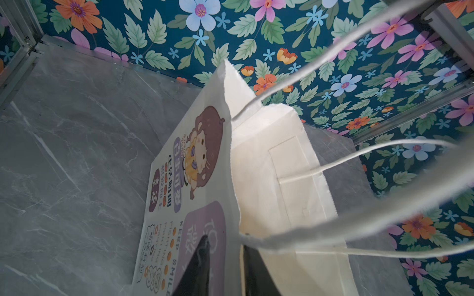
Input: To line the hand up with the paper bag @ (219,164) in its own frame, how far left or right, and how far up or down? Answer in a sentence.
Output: The sideways and vertical offset from the gripper's axis to the paper bag @ (219,164) is 5 millimetres to the left and 22 millimetres up.
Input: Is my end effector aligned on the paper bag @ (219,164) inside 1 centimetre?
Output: No.
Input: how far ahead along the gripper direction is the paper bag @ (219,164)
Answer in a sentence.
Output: Only counting the approach direction, the paper bag @ (219,164) is forward of the fingertip plane by 45 millimetres.
